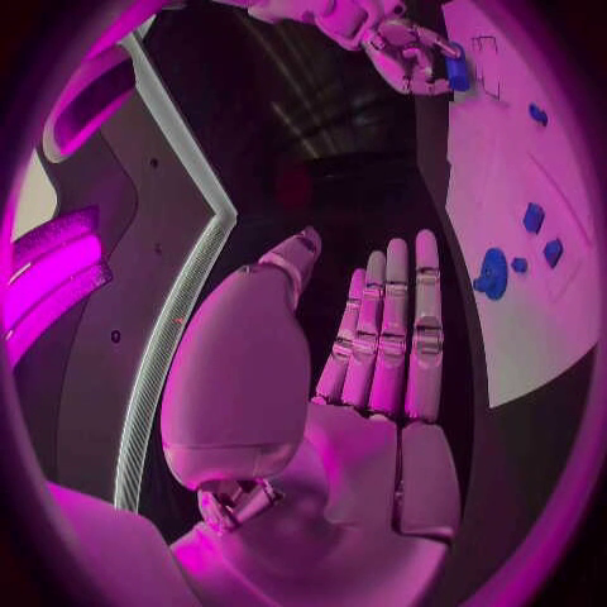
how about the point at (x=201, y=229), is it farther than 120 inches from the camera Nope.
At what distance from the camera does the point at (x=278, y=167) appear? That's 126.2 centimetres.
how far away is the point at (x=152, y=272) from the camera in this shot It's roughly 108.8 centimetres from the lens.
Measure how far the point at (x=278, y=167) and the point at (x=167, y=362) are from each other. I get 165.3 centimetres.
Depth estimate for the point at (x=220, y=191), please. About 154.8 centimetres.
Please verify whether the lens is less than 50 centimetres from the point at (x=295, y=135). Nope.
